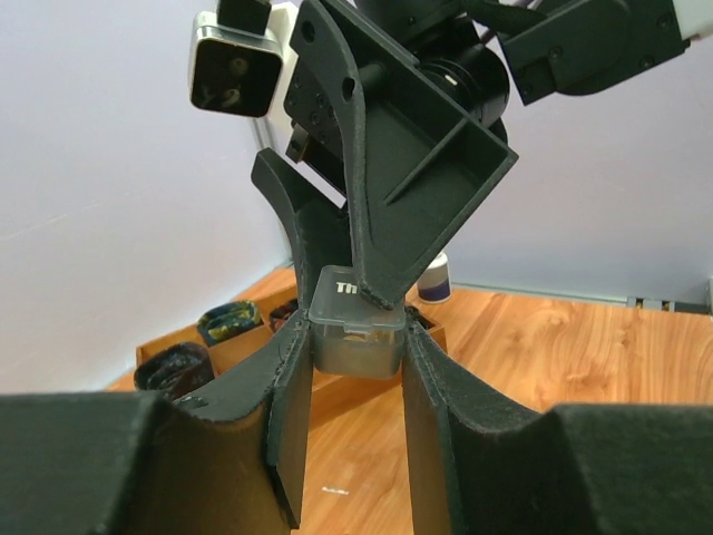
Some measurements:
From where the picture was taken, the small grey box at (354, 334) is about 0.122 meters away.
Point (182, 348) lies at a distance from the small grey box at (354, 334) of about 0.487 meters.
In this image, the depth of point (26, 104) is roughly 0.547 meters.
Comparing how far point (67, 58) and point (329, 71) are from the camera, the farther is point (67, 58).
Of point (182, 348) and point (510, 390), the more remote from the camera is point (182, 348).
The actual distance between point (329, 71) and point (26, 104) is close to 0.581 meters.
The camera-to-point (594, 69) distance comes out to 0.206 meters.
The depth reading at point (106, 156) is 0.632 meters.
